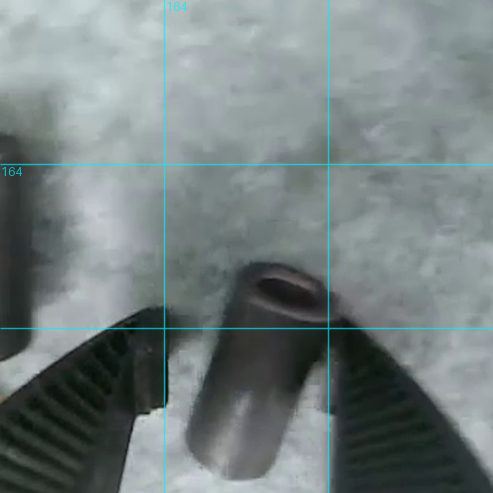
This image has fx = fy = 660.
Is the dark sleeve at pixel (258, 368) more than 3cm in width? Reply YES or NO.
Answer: NO.
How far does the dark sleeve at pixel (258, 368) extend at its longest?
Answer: 3.8cm.
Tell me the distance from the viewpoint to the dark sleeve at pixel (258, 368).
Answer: 10.8cm.
